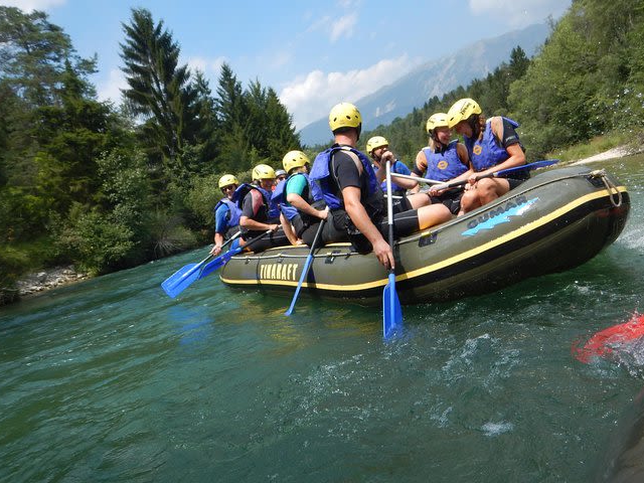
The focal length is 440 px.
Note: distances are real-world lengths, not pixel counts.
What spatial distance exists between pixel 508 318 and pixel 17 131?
32266 millimetres

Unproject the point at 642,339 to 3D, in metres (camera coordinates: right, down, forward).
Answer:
(1.94, 0.59, 2.64)

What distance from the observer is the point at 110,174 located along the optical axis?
22901 millimetres

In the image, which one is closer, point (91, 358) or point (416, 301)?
point (416, 301)

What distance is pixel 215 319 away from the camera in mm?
6344

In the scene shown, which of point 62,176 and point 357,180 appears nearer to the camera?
point 357,180

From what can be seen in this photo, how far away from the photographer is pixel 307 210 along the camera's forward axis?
5609mm

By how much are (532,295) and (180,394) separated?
333 centimetres

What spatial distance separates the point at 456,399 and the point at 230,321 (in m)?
4.00

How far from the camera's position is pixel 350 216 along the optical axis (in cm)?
430

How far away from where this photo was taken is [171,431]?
3.15 metres

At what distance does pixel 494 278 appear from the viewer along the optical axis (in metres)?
4.11

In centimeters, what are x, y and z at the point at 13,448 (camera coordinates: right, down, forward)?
(-242, 162, 340)

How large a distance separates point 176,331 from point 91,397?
1.90 meters

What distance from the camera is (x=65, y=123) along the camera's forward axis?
76.8 feet

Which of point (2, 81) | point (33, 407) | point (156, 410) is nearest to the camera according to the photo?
point (156, 410)

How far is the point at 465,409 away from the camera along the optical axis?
251 centimetres

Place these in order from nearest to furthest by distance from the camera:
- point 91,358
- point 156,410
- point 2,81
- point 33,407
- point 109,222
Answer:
1. point 156,410
2. point 33,407
3. point 91,358
4. point 109,222
5. point 2,81

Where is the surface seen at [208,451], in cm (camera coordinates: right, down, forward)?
(-72, 133, 276)

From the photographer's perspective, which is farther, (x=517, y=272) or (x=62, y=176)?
(x=62, y=176)

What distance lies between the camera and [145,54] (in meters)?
31.8

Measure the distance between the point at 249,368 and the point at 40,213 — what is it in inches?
866

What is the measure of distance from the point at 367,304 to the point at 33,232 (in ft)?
71.5
